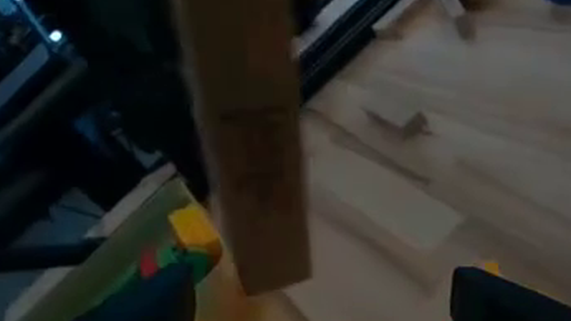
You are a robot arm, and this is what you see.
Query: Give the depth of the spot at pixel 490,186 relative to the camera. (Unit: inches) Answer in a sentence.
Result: Relative to the camera, the spot at pixel 490,186 sits at a depth of 15 in.
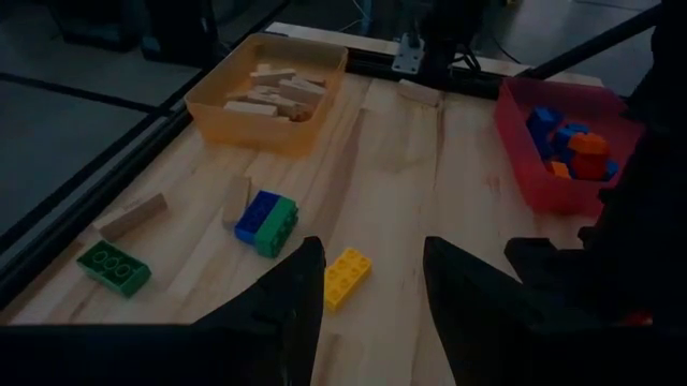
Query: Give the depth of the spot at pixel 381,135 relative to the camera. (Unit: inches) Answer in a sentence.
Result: Relative to the camera, the spot at pixel 381,135 sits at a depth of 22 in.
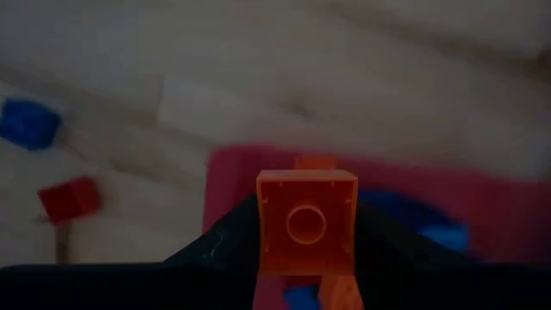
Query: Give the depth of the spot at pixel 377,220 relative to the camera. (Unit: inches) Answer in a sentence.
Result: Relative to the camera, the spot at pixel 377,220 sits at a depth of 3 in.
